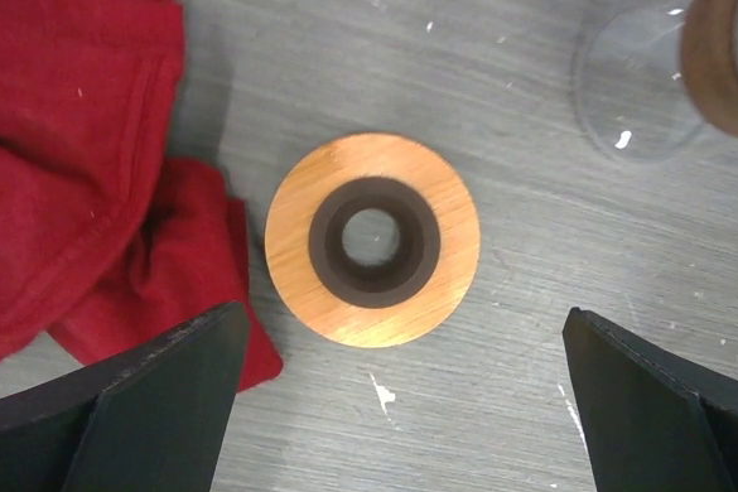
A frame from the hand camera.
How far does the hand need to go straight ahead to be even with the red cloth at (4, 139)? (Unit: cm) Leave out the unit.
8.5

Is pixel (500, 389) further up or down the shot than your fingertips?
Down.

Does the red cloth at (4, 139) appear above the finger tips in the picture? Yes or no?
Yes.

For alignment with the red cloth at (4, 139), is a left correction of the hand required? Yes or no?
Yes.

